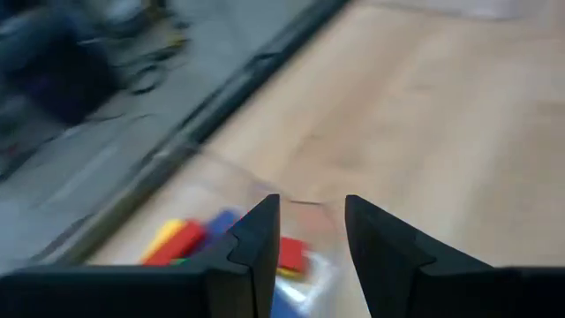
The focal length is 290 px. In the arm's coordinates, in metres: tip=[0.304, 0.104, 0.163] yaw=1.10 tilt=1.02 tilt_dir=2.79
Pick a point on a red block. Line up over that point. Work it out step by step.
Red block: pixel (181, 244)
Where the gripper would land: (336, 305)
Gap right in the picture: about -0.139 m
Gap up in the picture: about 0.054 m
Picture right, in the arm's axes = (cos(yaw), sin(yaw)) = (cos(1.10), sin(1.10)) = (0.454, 0.891)
Picture up, in the arm's axes = (-sin(yaw), cos(yaw)) = (-0.891, 0.454)
Move = gap right * picture right + gap up * picture up = -0.139 * (0.454, 0.891) + 0.054 * (-0.891, 0.454) = (-0.111, -0.099) m
Target = tip + move = (0.304, 0.104) + (-0.111, -0.099) = (0.193, 0.005) m
Length of the move = sqrt((-0.111)^2 + (-0.099)^2) = 0.149 m
Lined up before the move (within 0.02 m)? 0.149 >= 0.02, so no
